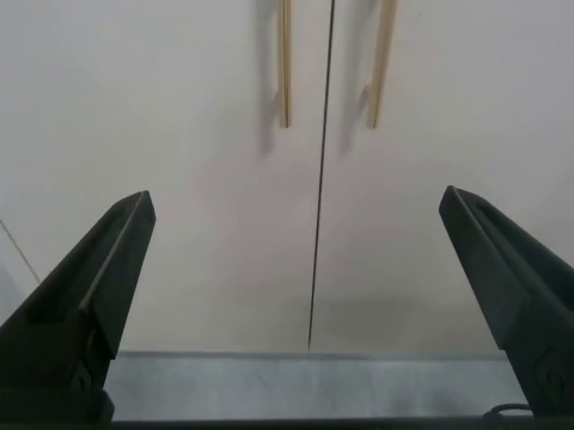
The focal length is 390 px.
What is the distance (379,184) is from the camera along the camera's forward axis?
439 millimetres

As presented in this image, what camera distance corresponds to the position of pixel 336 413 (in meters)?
0.730

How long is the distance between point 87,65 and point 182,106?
8.6 centimetres

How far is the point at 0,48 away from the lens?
32.0 centimetres

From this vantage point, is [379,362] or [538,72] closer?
[538,72]

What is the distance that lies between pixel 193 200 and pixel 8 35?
0.222 metres

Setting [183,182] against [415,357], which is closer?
[183,182]

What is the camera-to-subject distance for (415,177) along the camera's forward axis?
0.434 metres

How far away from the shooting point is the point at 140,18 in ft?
1.020

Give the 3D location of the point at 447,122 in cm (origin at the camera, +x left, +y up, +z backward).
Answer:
(-15.6, 9.0, -38.9)

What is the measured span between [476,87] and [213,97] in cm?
24.1

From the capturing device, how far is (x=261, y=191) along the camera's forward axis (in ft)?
1.442

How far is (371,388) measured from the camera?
2.483ft

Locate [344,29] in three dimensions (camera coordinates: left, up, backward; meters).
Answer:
(-0.047, 0.153, -0.327)

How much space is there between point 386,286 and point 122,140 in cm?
40.1

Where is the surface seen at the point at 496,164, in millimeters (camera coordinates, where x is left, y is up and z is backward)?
(-223, 54, -426)

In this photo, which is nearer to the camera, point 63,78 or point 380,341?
point 63,78

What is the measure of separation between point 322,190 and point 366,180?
49 millimetres

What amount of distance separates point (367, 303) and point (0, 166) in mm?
506

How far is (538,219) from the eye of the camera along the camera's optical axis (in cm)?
48.5

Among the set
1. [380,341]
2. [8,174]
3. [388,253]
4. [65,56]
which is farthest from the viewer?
[380,341]

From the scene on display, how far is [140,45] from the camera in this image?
0.325 metres

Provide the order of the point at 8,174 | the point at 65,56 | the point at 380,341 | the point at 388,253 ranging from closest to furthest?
the point at 65,56 < the point at 8,174 < the point at 388,253 < the point at 380,341
